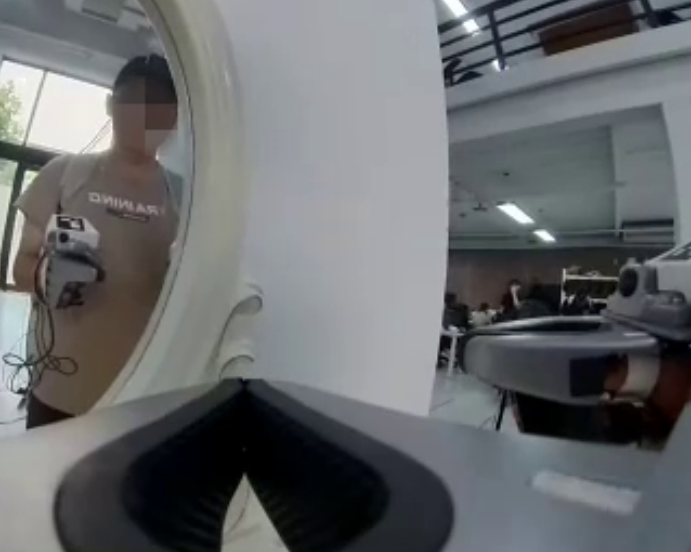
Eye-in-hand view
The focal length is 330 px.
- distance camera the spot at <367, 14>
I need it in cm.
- Roughly 52 cm.
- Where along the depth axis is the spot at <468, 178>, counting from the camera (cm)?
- Roughly 383 cm.
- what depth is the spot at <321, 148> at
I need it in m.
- Roughly 0.43 m.
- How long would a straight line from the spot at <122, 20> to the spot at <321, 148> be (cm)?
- Roughly 30 cm.
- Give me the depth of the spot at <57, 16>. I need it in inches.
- Roughly 7 in.
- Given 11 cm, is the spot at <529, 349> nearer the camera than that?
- No.
